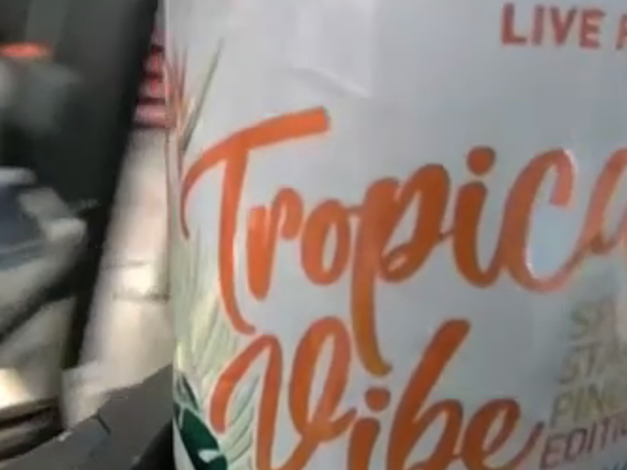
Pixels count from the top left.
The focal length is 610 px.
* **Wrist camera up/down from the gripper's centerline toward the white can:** up
